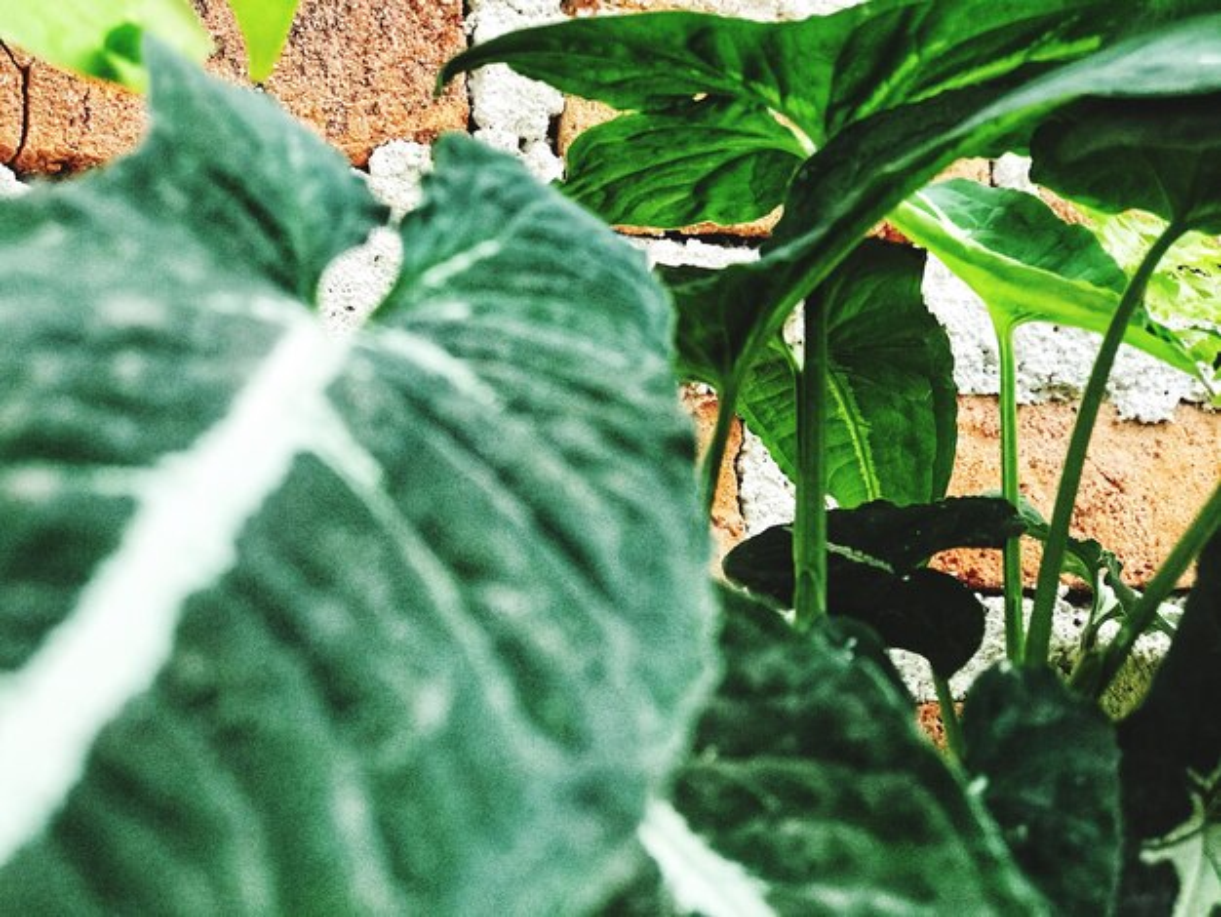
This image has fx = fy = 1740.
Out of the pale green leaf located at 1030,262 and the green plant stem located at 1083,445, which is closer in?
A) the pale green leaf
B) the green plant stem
B)
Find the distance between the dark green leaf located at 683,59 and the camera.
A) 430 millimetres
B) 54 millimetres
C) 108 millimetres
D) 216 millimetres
A)
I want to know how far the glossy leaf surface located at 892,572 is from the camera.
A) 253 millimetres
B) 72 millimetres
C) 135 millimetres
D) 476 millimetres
D)
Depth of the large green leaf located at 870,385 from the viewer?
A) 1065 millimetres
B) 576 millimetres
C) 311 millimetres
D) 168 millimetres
B)
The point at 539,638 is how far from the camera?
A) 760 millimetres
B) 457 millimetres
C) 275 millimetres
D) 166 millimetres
C)
